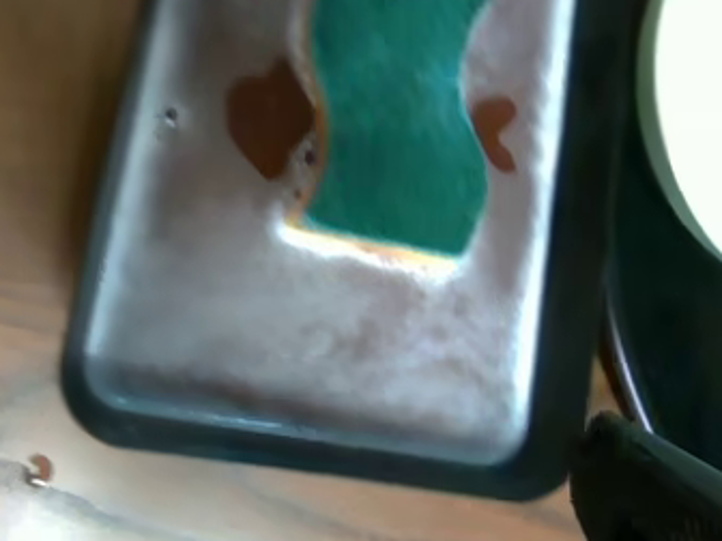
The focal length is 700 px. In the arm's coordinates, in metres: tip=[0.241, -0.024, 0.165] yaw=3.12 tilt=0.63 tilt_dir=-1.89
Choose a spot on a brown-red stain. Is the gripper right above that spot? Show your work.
Brown-red stain: at (261, 121)
Spot straight below the gripper: (164, 354)
Offset right in the picture ≈ 0.035 m
Offset up in the picture ≈ 0.088 m
Picture right, in the arm's axes = (cos(yaw), sin(yaw)) = (cos(3.12), sin(3.12)) = (-1.000, 0.022)
Picture up, in the arm's axes = (-sin(yaw), cos(yaw)) = (-0.022, -1.000)
Move = offset right * picture right + offset up * picture up = 0.035 * (-1.000, 0.022) + 0.088 * (-0.022, -1.000) = (-0.037, -0.087) m
Target = tip + move = (0.241, -0.024) + (-0.037, -0.087) = (0.204, -0.111) m
Length of the move = sqrt((-0.037)^2 + (-0.087)^2) = 0.095 m
Lined up (within 0.02 m)? 0.095 >= 0.02, so no
